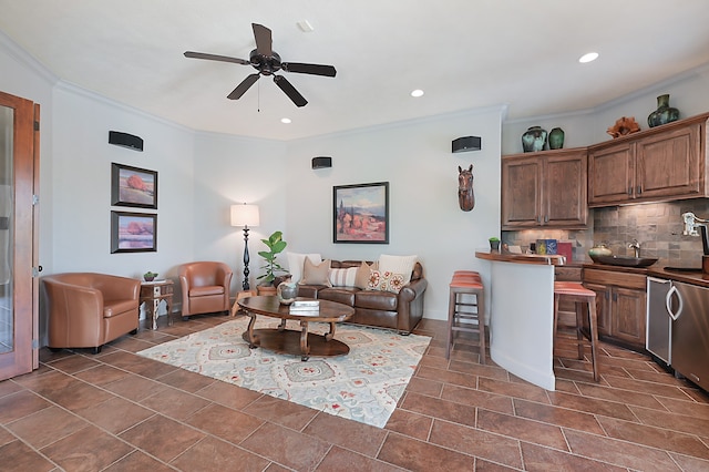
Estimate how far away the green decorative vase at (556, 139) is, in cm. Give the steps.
Endpoints: (556, 127), (556, 149)
True size ≈ 30.6 cm
Size in the image = 149 - 127 = 22 px
Focal length ≈ 310 px
Depth = focal length × true size / size in the image = 310 × 30.6 / 22 = 431.2 cm
